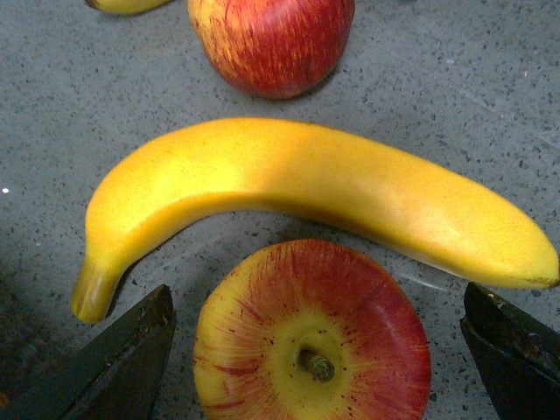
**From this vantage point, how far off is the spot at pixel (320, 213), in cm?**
~13.6 cm

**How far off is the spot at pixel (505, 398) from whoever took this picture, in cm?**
~8.2 cm

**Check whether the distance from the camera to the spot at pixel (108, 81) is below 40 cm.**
yes

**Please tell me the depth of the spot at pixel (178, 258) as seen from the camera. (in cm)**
~16.4 cm

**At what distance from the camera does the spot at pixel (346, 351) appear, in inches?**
~3.4 in

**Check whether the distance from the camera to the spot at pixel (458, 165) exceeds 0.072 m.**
yes

